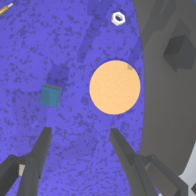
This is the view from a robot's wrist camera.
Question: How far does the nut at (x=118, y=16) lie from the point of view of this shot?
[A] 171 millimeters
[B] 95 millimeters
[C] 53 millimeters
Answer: A

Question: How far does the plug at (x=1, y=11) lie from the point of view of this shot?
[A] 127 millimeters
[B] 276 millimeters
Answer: A

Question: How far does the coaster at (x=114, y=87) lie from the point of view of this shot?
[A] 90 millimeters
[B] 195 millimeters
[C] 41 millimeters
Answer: B

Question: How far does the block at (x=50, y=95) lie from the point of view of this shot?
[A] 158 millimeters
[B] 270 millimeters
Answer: A

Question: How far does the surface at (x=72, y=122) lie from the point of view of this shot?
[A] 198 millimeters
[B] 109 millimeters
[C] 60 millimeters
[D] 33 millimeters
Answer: A

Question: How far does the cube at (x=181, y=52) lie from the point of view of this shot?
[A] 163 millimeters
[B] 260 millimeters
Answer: A

